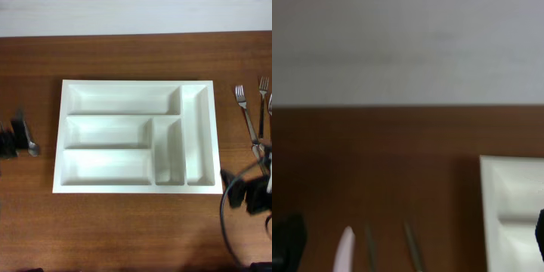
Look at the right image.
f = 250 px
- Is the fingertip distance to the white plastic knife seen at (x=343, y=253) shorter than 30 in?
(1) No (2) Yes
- 2
